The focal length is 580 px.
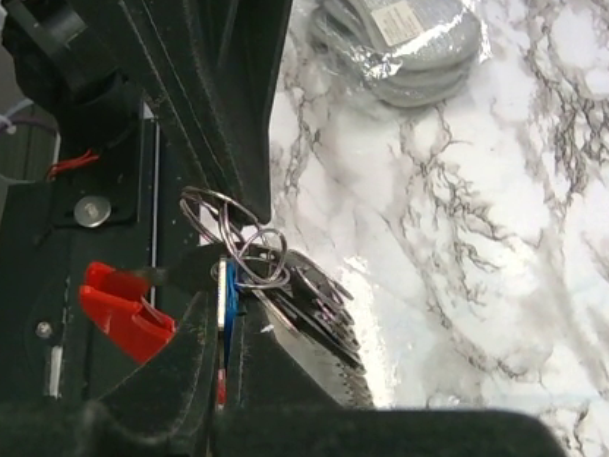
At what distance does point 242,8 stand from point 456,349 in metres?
0.302

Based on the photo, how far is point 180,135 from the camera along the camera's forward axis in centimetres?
13.4

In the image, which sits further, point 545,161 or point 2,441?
point 545,161

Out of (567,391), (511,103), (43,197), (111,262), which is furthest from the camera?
(511,103)

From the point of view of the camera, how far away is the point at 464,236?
1.455 feet

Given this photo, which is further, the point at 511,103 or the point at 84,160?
the point at 511,103

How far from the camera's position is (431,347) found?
0.399 metres

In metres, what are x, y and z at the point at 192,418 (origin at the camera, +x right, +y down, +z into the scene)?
(-0.014, 0.024, 0.071)

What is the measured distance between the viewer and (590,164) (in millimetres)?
476

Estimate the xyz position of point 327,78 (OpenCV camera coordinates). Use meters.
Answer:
(0.020, -0.137, 0.528)

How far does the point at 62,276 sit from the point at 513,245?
0.340 meters

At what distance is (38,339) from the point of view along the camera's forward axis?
1.311 ft

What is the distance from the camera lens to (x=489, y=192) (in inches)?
18.25

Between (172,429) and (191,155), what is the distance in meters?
0.083

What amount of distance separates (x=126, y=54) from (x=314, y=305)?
7.9cm

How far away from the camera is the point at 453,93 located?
0.506m

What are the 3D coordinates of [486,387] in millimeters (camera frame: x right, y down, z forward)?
(118, 104, 386)

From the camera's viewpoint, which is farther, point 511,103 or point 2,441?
point 511,103

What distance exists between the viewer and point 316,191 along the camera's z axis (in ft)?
1.527

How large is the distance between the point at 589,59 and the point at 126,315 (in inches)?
19.86

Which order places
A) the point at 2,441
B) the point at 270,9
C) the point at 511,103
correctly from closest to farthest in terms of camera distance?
the point at 2,441 < the point at 270,9 < the point at 511,103

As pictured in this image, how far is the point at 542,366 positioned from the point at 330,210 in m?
0.185

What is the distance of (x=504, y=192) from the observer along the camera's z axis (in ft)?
1.521
